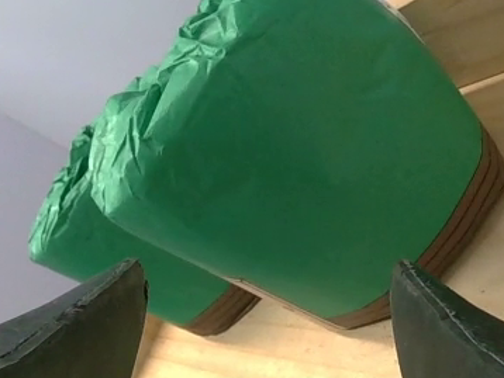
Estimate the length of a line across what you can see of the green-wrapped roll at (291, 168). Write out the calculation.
True size ≈ 10.3 cm
Opposite edges: (201, 266), (415, 34)
Size in the image = √((415 − 201)² + (266 − 34)²) = 316 px
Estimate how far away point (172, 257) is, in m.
0.271
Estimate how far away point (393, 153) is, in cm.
17.4
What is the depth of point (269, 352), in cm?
26.2
